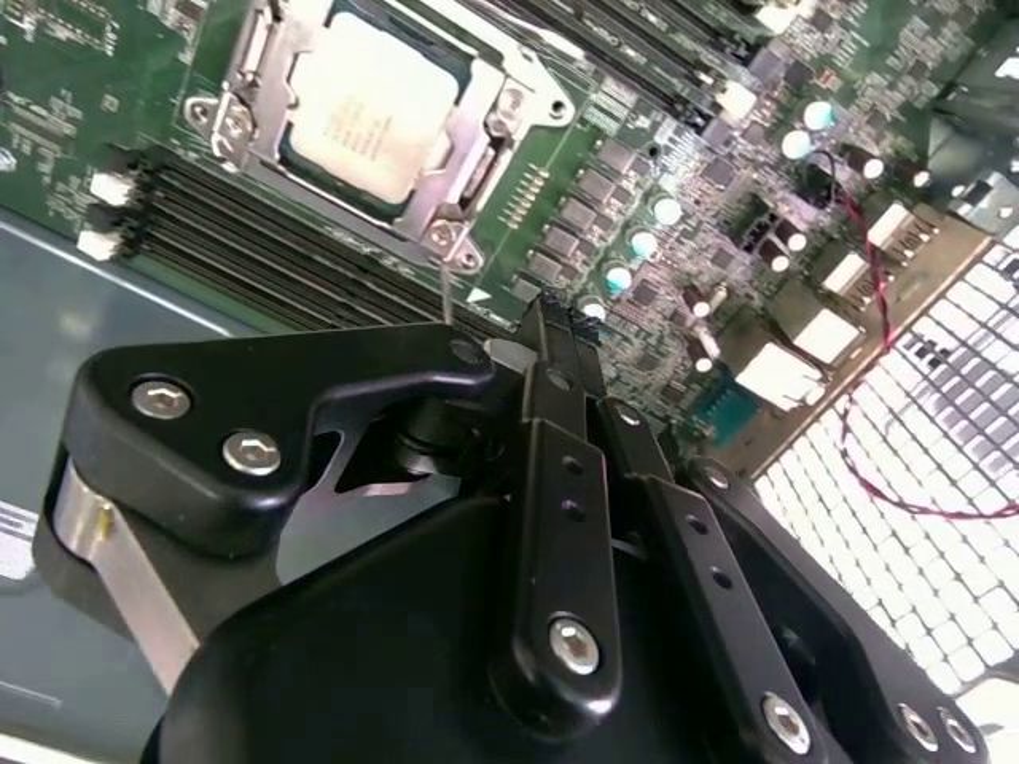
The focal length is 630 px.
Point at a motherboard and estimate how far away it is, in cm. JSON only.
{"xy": [295, 159], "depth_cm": 19.4}
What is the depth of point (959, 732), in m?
0.08
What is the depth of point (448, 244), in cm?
20.7
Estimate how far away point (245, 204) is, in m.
0.20
